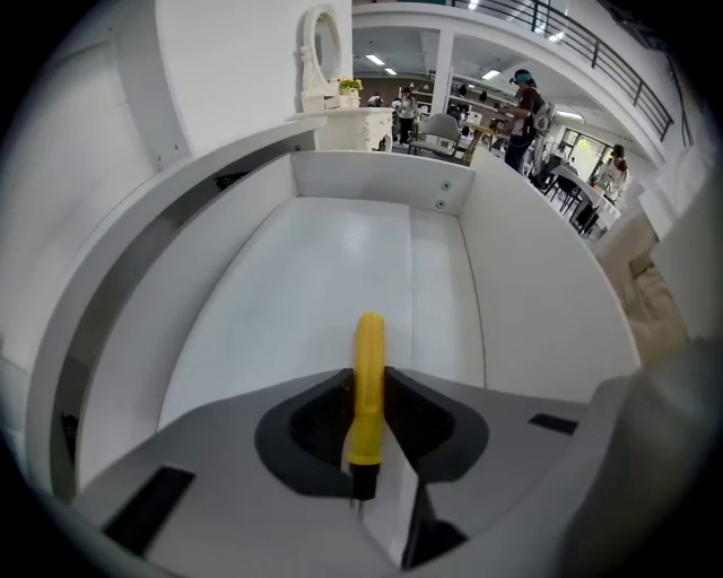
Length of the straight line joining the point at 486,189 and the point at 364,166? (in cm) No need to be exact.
~17 centimetres
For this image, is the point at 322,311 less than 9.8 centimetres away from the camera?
no
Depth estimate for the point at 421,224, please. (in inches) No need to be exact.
~9 inches
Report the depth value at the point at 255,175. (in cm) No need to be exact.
~17 centimetres
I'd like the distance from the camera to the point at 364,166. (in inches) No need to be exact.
~9 inches
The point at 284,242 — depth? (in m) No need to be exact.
~0.19 metres
